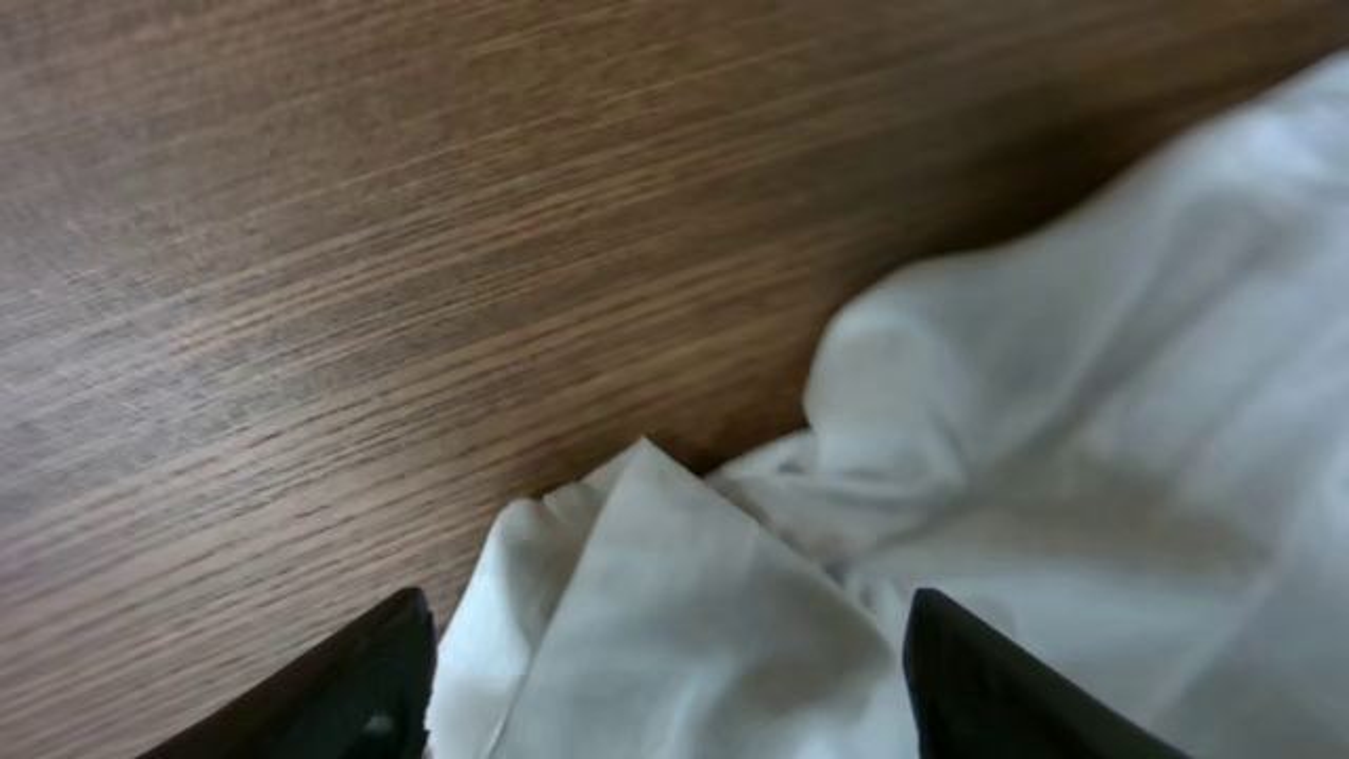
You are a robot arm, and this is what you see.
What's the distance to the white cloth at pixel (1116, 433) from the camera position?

Somewhere near 5.5 inches.

